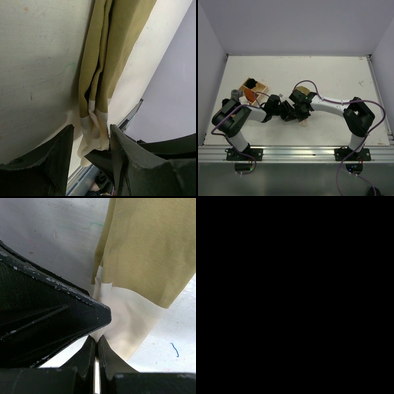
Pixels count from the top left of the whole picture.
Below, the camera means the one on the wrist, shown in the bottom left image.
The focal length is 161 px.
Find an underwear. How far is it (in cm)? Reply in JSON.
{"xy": [160, 247], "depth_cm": 11.5}
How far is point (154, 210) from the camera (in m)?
0.103
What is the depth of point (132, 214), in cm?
10.8
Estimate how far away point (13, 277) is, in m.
0.071
